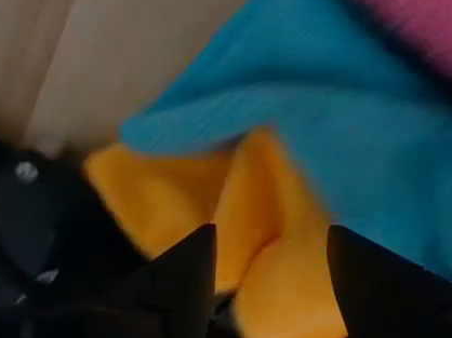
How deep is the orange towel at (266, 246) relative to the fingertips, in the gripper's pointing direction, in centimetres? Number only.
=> 2.1
